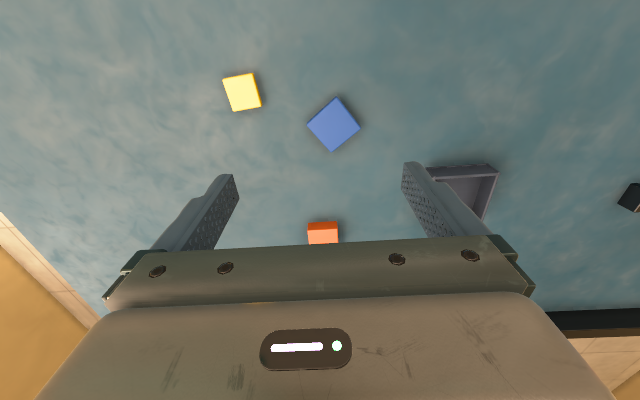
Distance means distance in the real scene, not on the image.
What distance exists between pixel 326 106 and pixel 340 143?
45mm

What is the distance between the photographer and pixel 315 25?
23.7cm

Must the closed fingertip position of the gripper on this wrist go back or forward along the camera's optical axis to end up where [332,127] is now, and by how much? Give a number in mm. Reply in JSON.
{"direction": "forward", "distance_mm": 117}

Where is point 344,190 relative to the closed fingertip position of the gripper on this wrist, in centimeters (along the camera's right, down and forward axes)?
(3.5, 0.0, 17.3)

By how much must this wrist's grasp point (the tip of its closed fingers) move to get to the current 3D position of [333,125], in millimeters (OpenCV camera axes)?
(17, -73, 116)

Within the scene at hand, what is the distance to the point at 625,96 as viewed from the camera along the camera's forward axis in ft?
0.892

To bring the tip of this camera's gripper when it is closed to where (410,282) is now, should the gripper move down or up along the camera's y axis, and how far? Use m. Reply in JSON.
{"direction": "down", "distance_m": 0.034}

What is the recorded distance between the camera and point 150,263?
76mm

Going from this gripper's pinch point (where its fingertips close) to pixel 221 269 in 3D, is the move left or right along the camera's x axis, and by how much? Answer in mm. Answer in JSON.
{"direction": "left", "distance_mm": 28}

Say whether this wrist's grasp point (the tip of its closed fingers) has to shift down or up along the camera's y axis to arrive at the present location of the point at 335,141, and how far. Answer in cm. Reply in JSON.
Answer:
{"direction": "up", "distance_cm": 5.7}

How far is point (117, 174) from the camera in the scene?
32.4cm

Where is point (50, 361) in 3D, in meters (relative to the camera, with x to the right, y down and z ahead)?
(-1.965, 1.178, 1.774)

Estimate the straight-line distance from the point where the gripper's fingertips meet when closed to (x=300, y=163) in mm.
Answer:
158

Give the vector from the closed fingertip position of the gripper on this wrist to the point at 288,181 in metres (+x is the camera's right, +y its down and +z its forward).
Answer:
(-0.041, -0.012, 0.166)

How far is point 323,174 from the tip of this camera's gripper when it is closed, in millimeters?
162

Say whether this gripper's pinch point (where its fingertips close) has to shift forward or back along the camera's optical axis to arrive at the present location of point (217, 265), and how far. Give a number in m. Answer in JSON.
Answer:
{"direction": "back", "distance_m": 0.090}

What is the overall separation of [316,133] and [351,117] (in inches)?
1.72

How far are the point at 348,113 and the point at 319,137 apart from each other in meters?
0.042

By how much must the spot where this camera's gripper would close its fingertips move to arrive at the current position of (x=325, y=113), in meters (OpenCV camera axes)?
(0.007, -0.084, 0.109)

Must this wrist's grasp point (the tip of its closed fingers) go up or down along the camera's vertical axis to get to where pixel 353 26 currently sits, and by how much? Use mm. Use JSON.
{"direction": "up", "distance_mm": 157}
